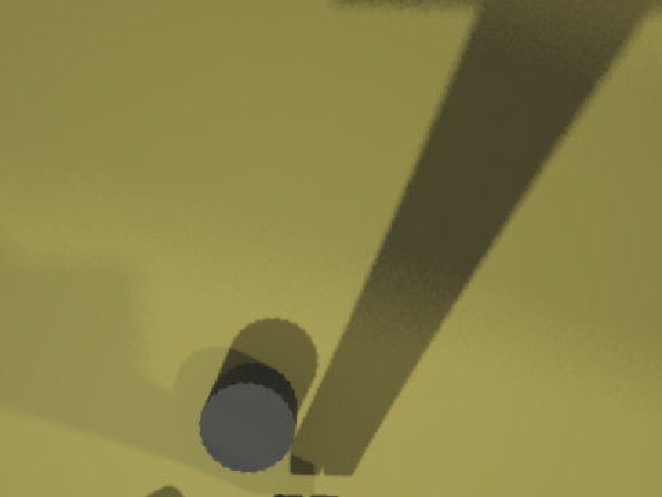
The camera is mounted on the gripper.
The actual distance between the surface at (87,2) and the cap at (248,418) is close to 10.0 cm.
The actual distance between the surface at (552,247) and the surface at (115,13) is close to 11.3 cm.
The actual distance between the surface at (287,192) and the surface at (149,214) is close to 3.3 cm.
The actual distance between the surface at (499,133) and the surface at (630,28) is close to 3.6 cm.
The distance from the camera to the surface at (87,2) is 12.3 cm.
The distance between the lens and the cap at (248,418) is 12.8 cm.
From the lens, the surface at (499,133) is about 13.0 cm away.
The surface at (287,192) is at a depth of 13.1 cm.
